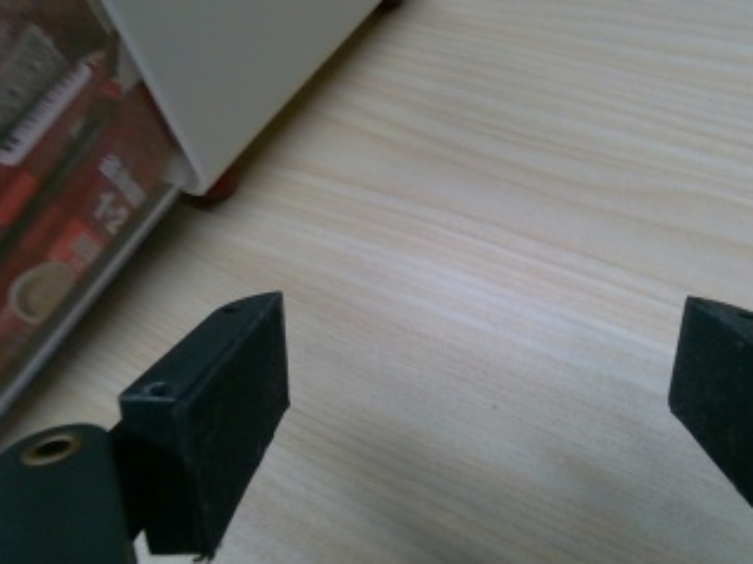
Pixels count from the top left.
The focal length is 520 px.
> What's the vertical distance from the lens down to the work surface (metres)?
0.122 m
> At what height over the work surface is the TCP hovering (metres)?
0.024 m
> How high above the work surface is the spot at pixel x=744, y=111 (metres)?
0.000 m
